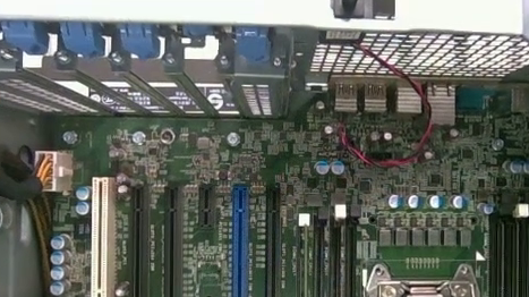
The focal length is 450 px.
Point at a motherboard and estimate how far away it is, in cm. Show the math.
Pixel: (220, 239)
Opposite edges: (55, 281), (489, 233)
Apparent size = sqrt((489 - 55)^2 + (281 - 233)^2) = 437 px
Physical size: about 27.5 cm
Depth = focal length * physical size / apparent size = 450 * 27.5 / 437 = 28.3 cm
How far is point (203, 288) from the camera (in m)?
0.28
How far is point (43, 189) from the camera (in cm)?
25.0
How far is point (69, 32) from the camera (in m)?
0.16
